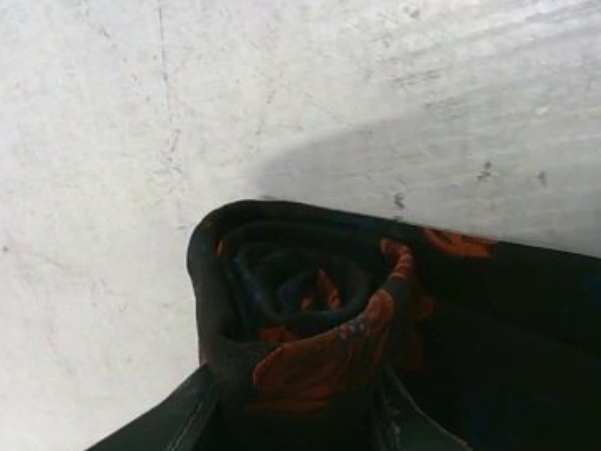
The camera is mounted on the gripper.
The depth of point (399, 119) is 6in.
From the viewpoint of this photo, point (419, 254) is 6in away.
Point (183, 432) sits 4in from the camera.
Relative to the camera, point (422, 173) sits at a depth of 6in.
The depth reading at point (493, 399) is 6in.
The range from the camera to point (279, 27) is 6in.
